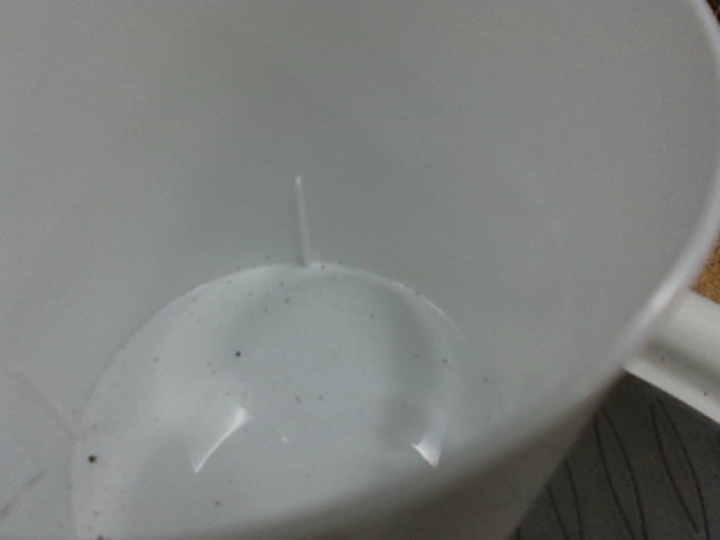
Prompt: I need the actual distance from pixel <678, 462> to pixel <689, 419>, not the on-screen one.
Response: Somewhere around 0.008 metres.

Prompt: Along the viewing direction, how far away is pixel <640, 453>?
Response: Close to 0.113 metres.

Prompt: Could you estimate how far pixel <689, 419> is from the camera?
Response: The depth is 0.116 metres.

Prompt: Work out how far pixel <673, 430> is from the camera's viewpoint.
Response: Looks like 0.115 metres.

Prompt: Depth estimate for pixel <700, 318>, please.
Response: Pixel <700, 318> sits about 0.114 metres away.

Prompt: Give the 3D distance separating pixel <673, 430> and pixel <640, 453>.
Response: I'd say 0.007 metres.

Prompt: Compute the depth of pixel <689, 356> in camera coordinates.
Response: Somewhere near 0.114 metres.

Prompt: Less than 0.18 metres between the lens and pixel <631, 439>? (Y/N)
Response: Y

